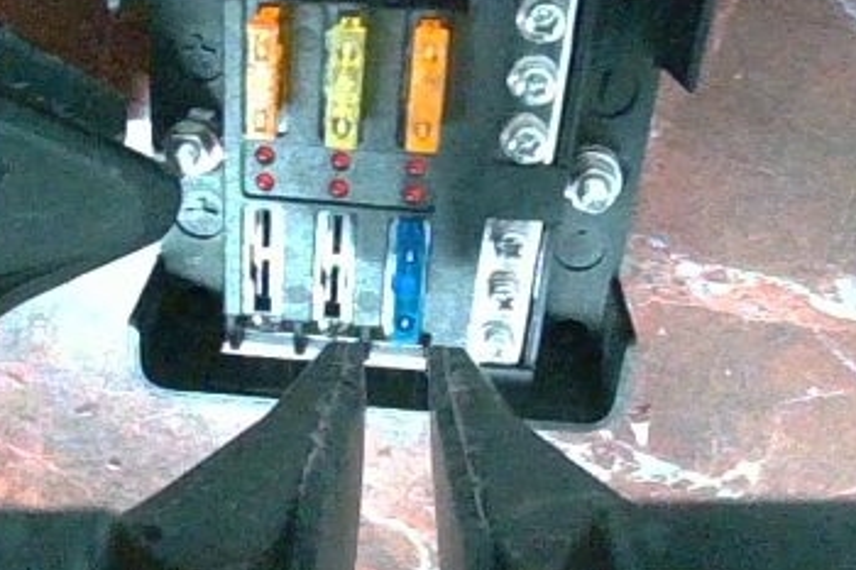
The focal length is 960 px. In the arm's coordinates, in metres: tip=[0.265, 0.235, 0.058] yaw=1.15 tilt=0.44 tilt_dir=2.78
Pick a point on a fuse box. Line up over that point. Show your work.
Fuse box: pixel (409, 162)
Where the gripper would land: (374, 294)
Gap right in the image ≈ 0.006 m
Gap up in the image ≈ 0.025 m
Image right, in the arm's axes = (cos(yaw), sin(yaw)) = (cos(1.15), sin(1.15)) = (0.408, 0.913)
Image up, in the arm's axes = (-sin(yaw), cos(yaw)) = (-0.913, 0.408)
Move = gap right · image right + gap up · image up = 0.006 · (0.408, 0.913) + 0.025 · (-0.913, 0.408) = (-0.020, 0.016) m
Target = tip + move = (0.265, 0.235) + (-0.020, 0.016) = (0.245, 0.251) m
Length of the move = √((-0.020)² + 0.016²) = 0.026 m
Lined up to begin with (within 0.02 m)? 0.026 ≥ 0.02, so no
